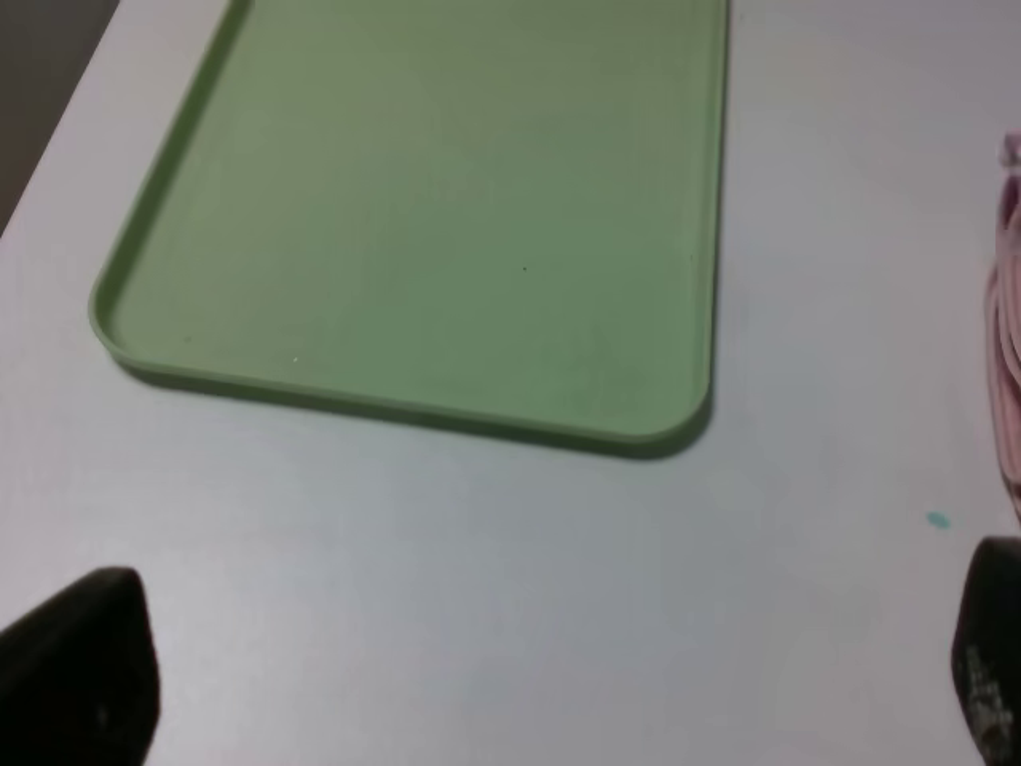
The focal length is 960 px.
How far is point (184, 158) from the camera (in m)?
0.453
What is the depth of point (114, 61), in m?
0.488
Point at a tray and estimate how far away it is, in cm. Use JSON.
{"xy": [434, 211], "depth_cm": 44.6}
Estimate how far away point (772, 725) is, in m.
0.333
